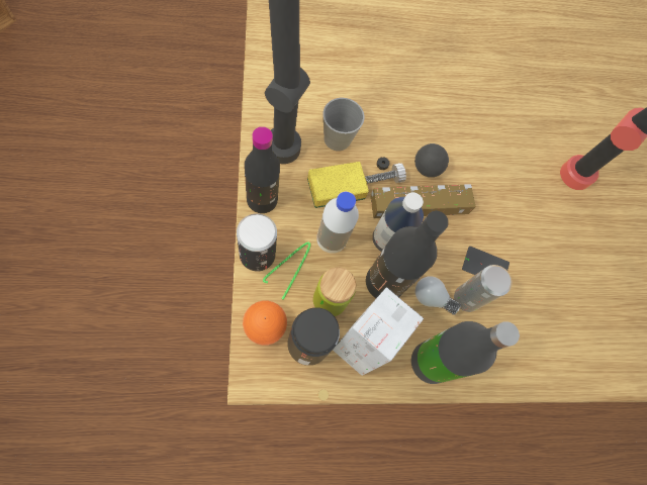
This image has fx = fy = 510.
<question>What's the distance from my viewpoint to the bottle located at column 338, row 222?</question>
<answer>Depth: 83.4cm.</answer>
<question>Is the jar located at column 335, row 290 further back in the scene than the bolt located at column 394, row 174? Reply YES or NO.</question>
<answer>NO</answer>
<question>Is the surface at column 451, row 205 or is the surface at column 94, row 384 the farther one from the camera?</question>
<answer>The surface at column 94, row 384 is further.</answer>
